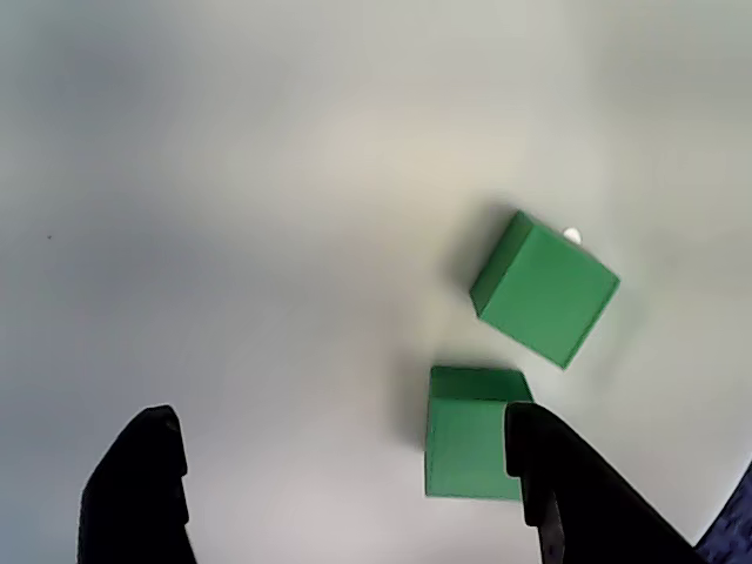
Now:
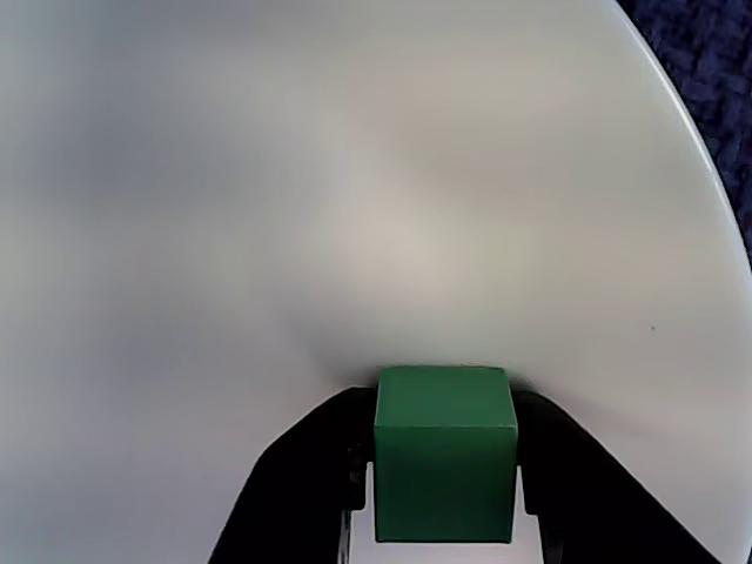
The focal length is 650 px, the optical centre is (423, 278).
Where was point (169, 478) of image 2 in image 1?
[319, 267]
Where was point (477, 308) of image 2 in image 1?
[609, 223]
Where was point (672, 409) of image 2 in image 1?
[693, 348]
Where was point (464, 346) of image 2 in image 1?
[592, 244]
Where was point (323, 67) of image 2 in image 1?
[578, 37]
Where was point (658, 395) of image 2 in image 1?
[689, 333]
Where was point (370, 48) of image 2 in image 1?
[608, 41]
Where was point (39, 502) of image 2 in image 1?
[149, 256]
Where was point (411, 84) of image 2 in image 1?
[623, 73]
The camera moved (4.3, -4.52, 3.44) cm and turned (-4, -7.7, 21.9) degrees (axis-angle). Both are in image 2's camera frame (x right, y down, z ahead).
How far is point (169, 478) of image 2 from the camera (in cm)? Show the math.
Match in image 1: (319, 267)
Lens distortion: too large to triangulate
Depth ≈ 10.9 cm
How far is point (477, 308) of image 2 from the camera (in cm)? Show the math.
Match in image 1: (609, 223)
Lens distortion: too large to triangulate
Depth ≈ 10.0 cm
